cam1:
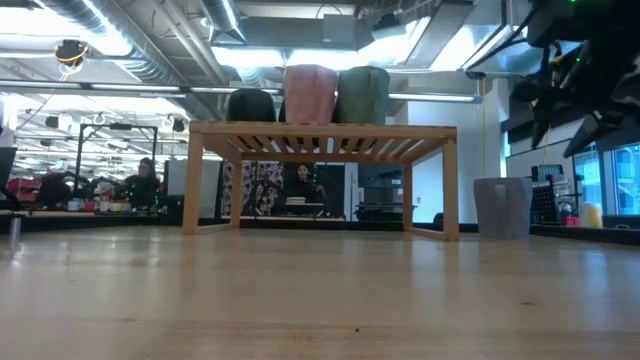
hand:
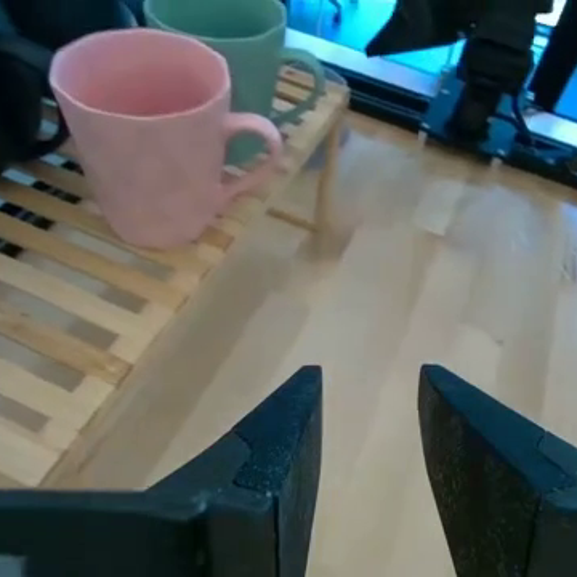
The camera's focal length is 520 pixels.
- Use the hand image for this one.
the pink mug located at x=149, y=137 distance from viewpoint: 0.25 m
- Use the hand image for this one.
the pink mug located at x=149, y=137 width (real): 0.09 m
